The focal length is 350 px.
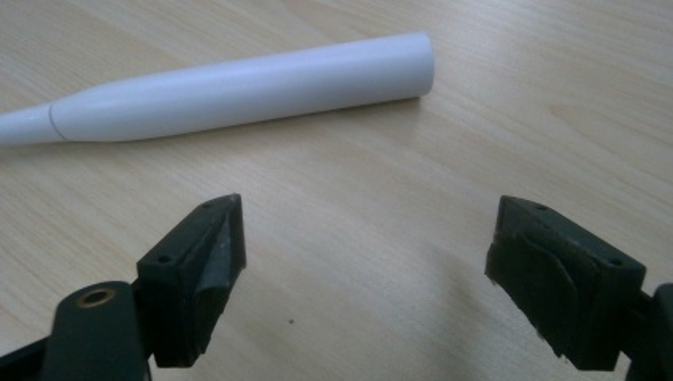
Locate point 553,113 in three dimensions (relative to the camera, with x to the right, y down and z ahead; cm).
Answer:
(9.6, -3.4, 15.1)

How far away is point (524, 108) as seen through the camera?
15.2 centimetres

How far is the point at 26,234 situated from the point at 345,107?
0.136 meters

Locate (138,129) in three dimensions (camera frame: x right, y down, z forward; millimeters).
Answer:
(-80, -25, 139)

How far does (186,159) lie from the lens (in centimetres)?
14.5

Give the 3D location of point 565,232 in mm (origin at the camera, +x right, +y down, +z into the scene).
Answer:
(49, 9, 73)

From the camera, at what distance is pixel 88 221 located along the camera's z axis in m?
0.134

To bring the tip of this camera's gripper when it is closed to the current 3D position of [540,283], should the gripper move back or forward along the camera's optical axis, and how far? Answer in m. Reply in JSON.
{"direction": "back", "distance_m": 0.035}

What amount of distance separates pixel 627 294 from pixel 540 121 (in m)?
0.105

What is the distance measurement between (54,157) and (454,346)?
17.6cm

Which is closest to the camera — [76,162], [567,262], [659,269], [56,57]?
[567,262]

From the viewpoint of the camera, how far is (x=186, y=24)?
0.178 meters

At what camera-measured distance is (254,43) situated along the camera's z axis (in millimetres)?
172

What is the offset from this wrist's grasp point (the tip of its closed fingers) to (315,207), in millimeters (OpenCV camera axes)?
(-17, -2, 22)

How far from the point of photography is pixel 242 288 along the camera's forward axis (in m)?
0.123

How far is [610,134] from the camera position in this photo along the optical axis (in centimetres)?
14.6

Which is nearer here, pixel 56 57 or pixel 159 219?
pixel 159 219

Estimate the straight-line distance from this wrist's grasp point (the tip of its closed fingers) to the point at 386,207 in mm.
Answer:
25

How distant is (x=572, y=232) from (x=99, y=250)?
0.151 metres

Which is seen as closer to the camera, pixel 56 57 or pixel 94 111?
pixel 94 111

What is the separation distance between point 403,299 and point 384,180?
0.152ft

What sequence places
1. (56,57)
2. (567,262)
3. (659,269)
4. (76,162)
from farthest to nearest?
1. (56,57)
2. (76,162)
3. (659,269)
4. (567,262)

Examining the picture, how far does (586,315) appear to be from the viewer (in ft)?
0.218

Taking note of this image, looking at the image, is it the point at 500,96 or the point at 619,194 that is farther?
the point at 500,96

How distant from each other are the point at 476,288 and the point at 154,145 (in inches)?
5.56

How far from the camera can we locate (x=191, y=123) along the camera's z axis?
0.462 ft

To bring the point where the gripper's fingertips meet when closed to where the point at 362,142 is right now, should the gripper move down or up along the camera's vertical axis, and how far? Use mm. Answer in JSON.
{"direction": "up", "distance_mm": 29}
